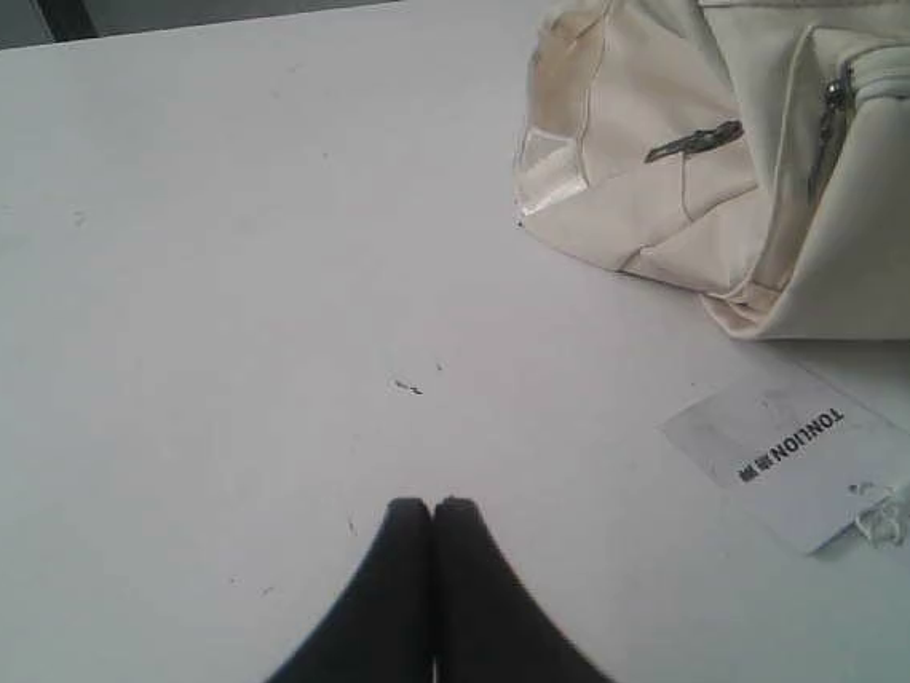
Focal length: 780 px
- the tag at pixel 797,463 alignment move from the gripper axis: right by 128 millimeters, down by 61 millimeters
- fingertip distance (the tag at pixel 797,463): 200 millimeters
